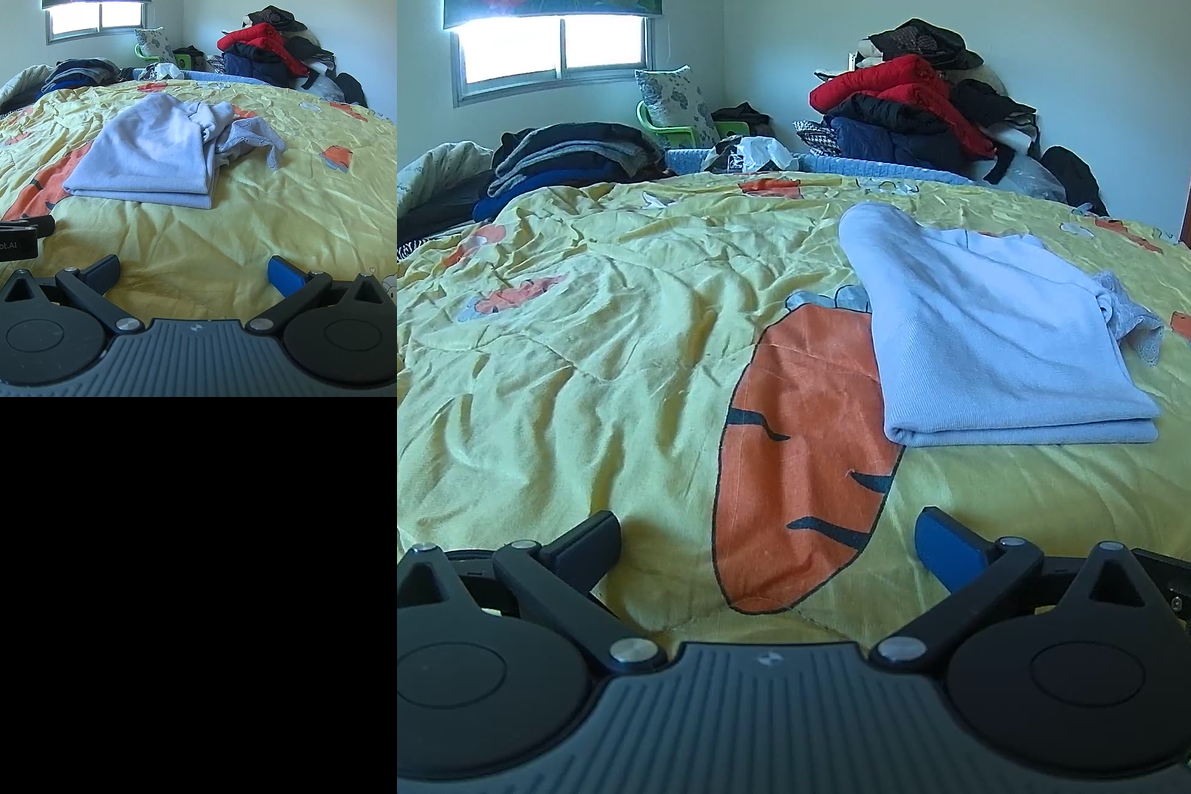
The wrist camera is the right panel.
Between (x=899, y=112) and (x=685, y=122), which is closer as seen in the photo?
(x=899, y=112)

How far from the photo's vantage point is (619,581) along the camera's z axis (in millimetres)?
127

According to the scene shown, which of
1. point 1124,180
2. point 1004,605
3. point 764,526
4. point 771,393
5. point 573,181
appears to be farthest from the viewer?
point 1124,180

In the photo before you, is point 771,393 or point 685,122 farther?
point 685,122

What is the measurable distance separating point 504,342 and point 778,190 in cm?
44.6

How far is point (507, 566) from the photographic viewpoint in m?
0.072

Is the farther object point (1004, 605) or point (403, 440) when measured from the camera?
point (403, 440)

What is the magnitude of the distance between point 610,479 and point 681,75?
2.342m

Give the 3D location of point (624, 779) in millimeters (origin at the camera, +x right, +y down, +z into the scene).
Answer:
(-17, 40, 33)

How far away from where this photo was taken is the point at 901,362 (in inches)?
7.60

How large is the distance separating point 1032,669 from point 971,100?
1.854 m

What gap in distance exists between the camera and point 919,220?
1.584 ft

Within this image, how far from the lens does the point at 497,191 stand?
585 millimetres

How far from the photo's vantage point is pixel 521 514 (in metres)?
0.141

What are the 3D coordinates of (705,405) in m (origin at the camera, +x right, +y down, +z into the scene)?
(-0.038, 0.004, 0.196)

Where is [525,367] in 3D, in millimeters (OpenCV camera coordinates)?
(-146, -17, 218)

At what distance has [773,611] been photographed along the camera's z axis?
0.124 meters

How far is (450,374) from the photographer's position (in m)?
0.213

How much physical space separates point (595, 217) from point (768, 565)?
0.428 metres

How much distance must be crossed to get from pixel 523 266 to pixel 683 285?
184 millimetres

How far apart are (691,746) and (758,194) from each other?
1.932ft

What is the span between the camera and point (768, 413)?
0.192 metres

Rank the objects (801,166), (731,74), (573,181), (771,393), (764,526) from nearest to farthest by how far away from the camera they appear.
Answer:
1. (764,526)
2. (771,393)
3. (573,181)
4. (801,166)
5. (731,74)
